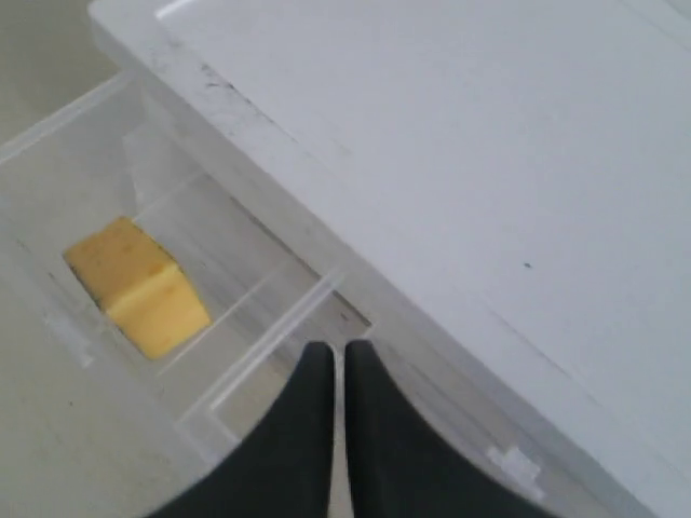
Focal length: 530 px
<question>Calculate the distance from the surface at (39, 480) to the surface at (32, 353). I need it in cm. A rough figure will do.</question>
<answer>roughly 8 cm</answer>
<question>Farther one, the surface at (178, 249) or the surface at (647, 337)?</question>
<answer>the surface at (178, 249)</answer>
<question>Estimate the distance between the camera and the surface at (39, 480). I need it in cm. A rough figure will do.</question>
<answer>roughly 34 cm</answer>
<question>Can you see whether the surface at (32, 353) or the surface at (312, 426) is farther from the camera?</question>
<answer>the surface at (32, 353)</answer>
<question>Is the distance from the camera to the surface at (463, 467) greater than the distance to the surface at (229, 91)? Write 1 for yes and 0 for no.</question>
<answer>0</answer>
<question>What is the Euclidean distance between the surface at (647, 337) and the surface at (229, 91) in cm? A rough figure will do.</question>
<answer>roughly 19 cm</answer>
